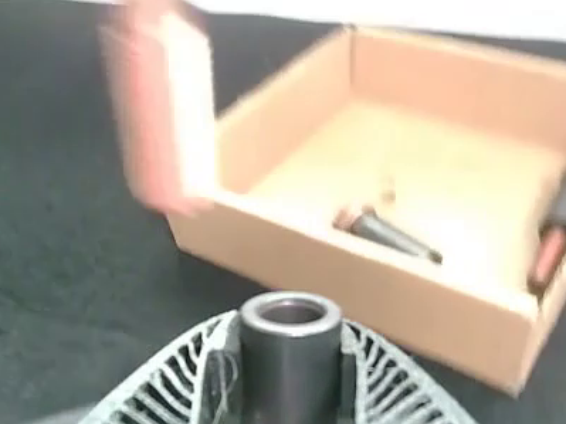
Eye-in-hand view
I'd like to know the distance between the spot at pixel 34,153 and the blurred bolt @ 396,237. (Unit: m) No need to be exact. Measured in 3D, the distance from the spot at pixel 34,153 to the blurred bolt @ 396,237 is 0.23 meters.
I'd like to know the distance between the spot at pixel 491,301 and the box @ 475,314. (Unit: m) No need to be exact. Measured in 3D, the distance from the spot at pixel 491,301 to the box @ 475,314 is 0.01 meters.
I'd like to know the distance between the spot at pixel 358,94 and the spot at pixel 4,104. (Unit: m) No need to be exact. Measured in 3D, the distance from the spot at pixel 358,94 to the spot at pixel 4,104 is 0.23 meters.
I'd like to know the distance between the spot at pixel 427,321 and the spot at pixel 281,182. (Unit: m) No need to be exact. Measured in 3D, the distance from the spot at pixel 427,321 to the spot at pixel 281,182 is 0.13 meters.
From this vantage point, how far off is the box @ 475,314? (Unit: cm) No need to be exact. Looking through the camera, the box @ 475,314 is about 20 centimeters away.
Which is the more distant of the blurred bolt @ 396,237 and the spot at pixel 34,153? Between the blurred bolt @ 396,237 and the spot at pixel 34,153, the greater distance from the camera belongs to the spot at pixel 34,153.
